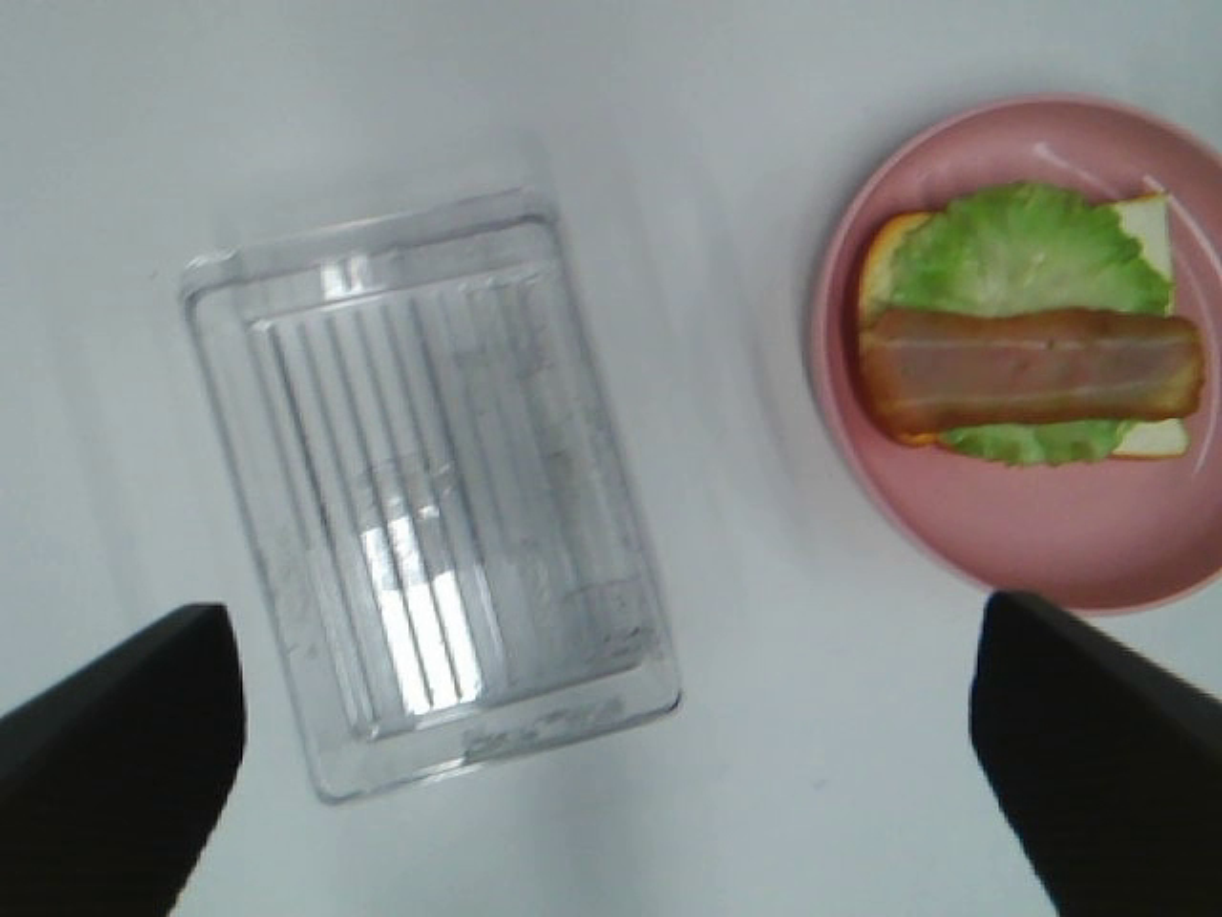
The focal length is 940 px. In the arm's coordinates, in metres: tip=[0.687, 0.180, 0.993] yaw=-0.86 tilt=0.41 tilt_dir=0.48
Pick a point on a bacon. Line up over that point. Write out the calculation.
Bacon: at (940, 371)
Spot straight below the gripper: (530, 514)
Error right in the image ~ 0.155 m
Error up in the image ~ 0.059 m
Image right, in the arm's axes = (cos(yaw), sin(yaw)) = (cos(-0.86), sin(-0.86)) = (0.652, -0.758)
Image up, in the arm's axes = (-sin(yaw), cos(yaw)) = (0.758, 0.652)
Move = error right * image right + error up * image up = 0.155 * (0.652, -0.758) + 0.059 * (0.758, 0.652) = (0.146, -0.079) m
New position = tip + move = (0.687, 0.180) + (0.146, -0.079) = (0.833, 0.101) m
Length of the move = sqrt(0.146**2 + (-0.079)**2) = 0.166 m
Already lined up (within 0.02 m)? 0.166 >= 0.02, so no
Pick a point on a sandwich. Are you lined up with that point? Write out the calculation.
Sandwich: at (1024, 339)
Spot straight below the gripper: (530, 514)
Error right in the image ~ 0.190 m
Error up in the image ~ 0.073 m
Image right, in the arm's axes = (cos(yaw), sin(yaw)) = (cos(-0.86), sin(-0.86)) = (0.652, -0.758)
Image up, in the arm's axes = (-sin(yaw), cos(yaw)) = (0.758, 0.652)
Move = error right * image right + error up * image up = 0.190 * (0.652, -0.758) + 0.073 * (0.758, 0.652) = (0.179, -0.096) m
New position = tip + move = (0.687, 0.180) + (0.179, -0.096) = (0.866, 0.084) m
Length of the move = sqrt(0.179**2 + (-0.096)**2) = 0.203 m
Lined up (within 0.02 m)? 0.203 >= 0.02, so no
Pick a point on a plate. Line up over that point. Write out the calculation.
Plate: at (1114, 535)
Spot straight below the gripper: (530, 514)
Error right in the image ~ 0.241 m
Error up in the image ~ -0.005 m
Image right, in the arm's axes = (cos(yaw), sin(yaw)) = (cos(-0.86), sin(-0.86)) = (0.652, -0.758)
Image up, in the arm's axes = (-sin(yaw), cos(yaw)) = (0.758, 0.652)
Move = error right * image right + error up * image up = 0.241 * (0.652, -0.758) + (-0.005) * (0.758, 0.652) = (0.153, -0.186) m
New position = tip + move = (0.687, 0.180) + (0.153, -0.186) = (0.840, -0.006) m
Length of the move = sqrt(0.153**2 + (-0.186)**2) = 0.241 m
Already lined up (within 0.02 m)? 0.241 >= 0.02, so no
